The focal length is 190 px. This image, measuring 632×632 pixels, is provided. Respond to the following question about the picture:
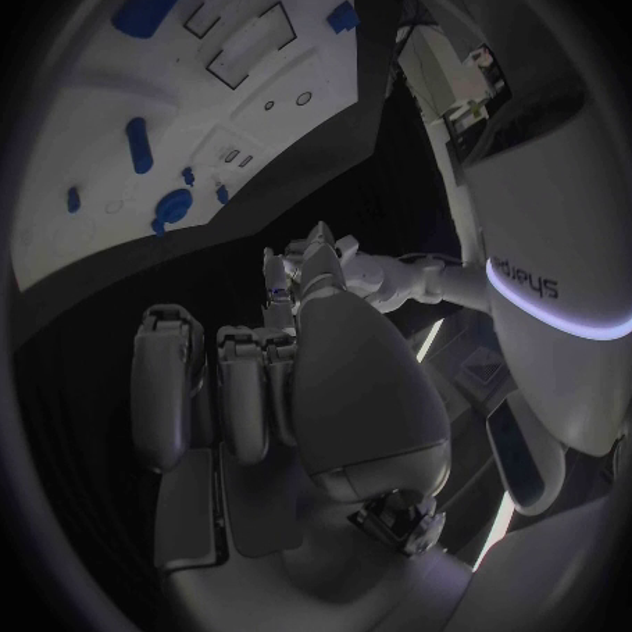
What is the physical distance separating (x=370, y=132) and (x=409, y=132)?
1.081 meters

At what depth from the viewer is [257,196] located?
0.445 m

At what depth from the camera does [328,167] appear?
0.532m

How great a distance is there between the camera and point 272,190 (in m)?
0.468

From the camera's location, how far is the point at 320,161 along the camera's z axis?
451 millimetres

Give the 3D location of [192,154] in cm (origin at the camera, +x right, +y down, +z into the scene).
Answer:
(-15.4, -15.9, 16.7)

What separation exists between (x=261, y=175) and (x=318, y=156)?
0.538 ft

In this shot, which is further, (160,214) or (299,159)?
(299,159)

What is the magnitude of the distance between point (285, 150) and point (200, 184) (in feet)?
0.553

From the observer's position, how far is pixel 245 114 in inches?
6.09

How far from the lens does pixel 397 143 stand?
1.061 metres

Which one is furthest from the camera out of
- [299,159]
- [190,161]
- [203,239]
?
[203,239]

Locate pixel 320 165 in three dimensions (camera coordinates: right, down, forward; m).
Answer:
(0.013, -0.355, 0.482)

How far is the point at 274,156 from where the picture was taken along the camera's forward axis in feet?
0.975

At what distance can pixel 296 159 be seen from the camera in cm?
36.3

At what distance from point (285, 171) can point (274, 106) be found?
0.797 feet

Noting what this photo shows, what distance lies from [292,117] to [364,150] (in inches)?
16.89

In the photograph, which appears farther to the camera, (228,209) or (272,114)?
(228,209)

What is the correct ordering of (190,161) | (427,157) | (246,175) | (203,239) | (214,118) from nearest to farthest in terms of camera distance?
(214,118)
(190,161)
(246,175)
(203,239)
(427,157)

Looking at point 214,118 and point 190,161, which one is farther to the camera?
point 190,161

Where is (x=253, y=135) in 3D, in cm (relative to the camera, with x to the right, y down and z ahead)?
(-8.6, -20.0, 20.2)

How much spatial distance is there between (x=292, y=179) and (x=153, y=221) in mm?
373

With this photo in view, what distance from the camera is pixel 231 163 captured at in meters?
0.227
